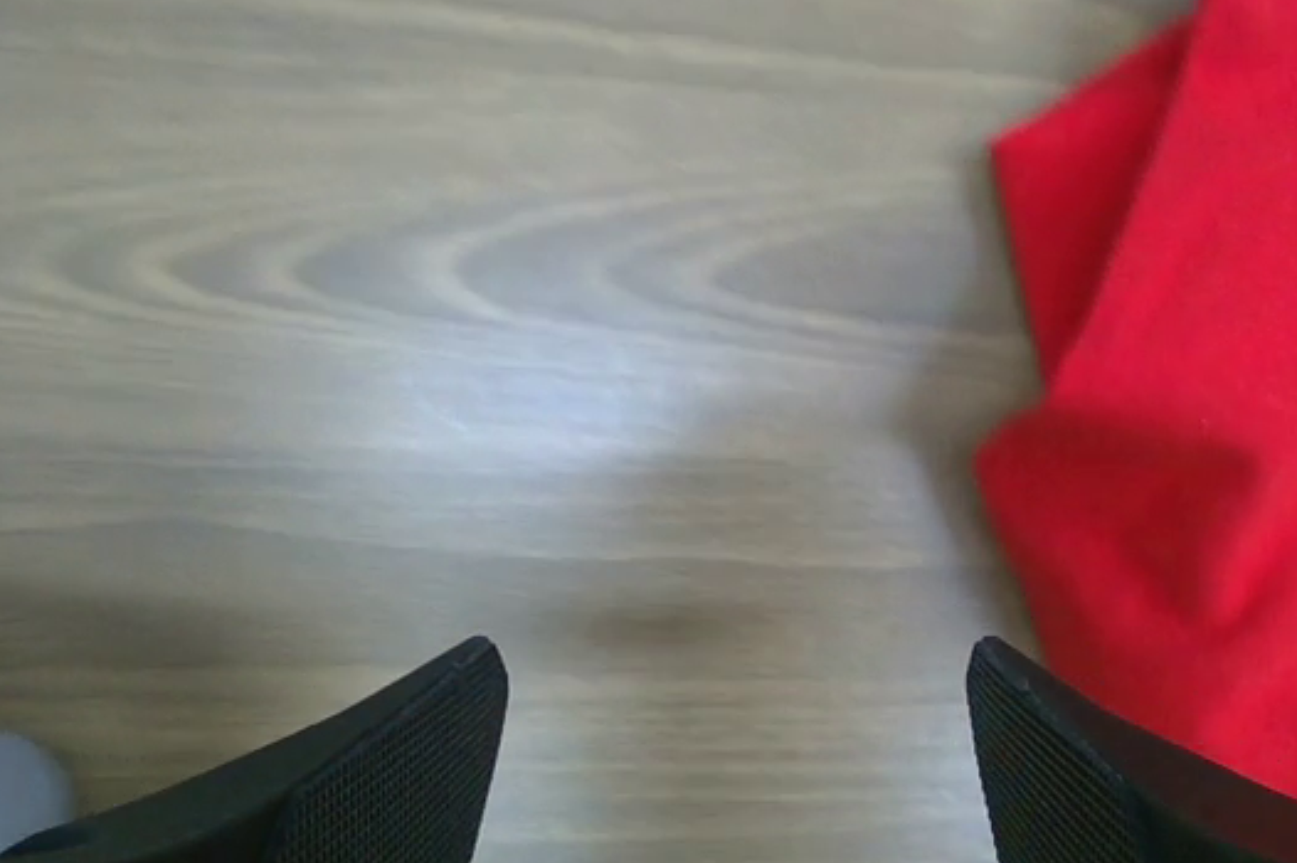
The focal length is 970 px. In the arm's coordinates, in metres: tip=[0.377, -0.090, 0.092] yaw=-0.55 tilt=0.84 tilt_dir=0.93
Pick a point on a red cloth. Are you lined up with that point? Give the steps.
Red cloth: at (1271, 504)
Spot straight below the gripper: (714, 606)
Error right in the image ≈ 0.111 m
Error up in the image ≈ 0.024 m
Image right, in the arm's axes = (cos(yaw), sin(yaw)) = (cos(-0.55), sin(-0.55)) = (0.853, -0.523)
Image up, in the arm's axes = (-sin(yaw), cos(yaw)) = (0.523, 0.853)
Move = error right × image right + error up × image up = 0.111 × (0.853, -0.523) + 0.024 × (0.523, 0.853) = (0.107, -0.038) m
Goal = tip + move = (0.377, -0.090) + (0.107, -0.038) = (0.484, -0.128) m
Distance to move = √(0.107² + (-0.038)²) = 0.114 m
Lined up (within 0.02 m)? 0.114 ≥ 0.02, so no
